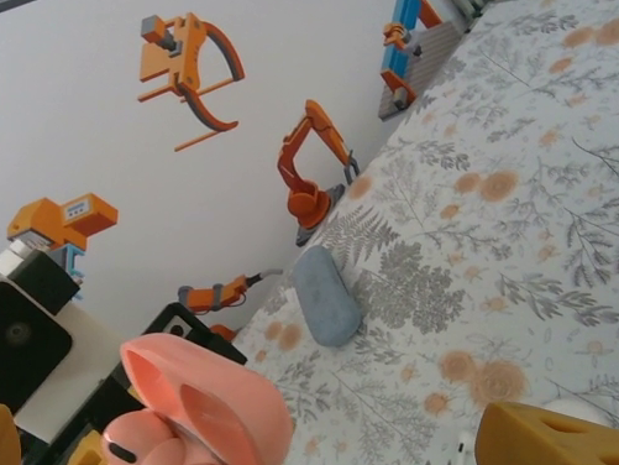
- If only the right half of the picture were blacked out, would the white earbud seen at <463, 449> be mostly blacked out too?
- Yes.
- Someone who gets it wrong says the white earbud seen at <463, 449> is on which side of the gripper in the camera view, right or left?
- Left.
